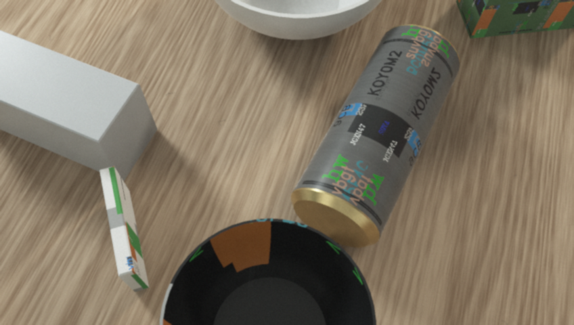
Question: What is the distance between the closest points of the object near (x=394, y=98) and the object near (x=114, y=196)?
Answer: 8.8 cm.

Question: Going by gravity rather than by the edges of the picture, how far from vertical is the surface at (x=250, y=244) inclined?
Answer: 23°.

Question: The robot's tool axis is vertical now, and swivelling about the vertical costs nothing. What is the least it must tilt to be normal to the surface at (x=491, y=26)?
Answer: 90°.

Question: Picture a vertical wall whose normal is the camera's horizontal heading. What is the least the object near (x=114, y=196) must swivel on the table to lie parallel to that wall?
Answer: 72°.

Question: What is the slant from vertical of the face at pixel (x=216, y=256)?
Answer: 19°.

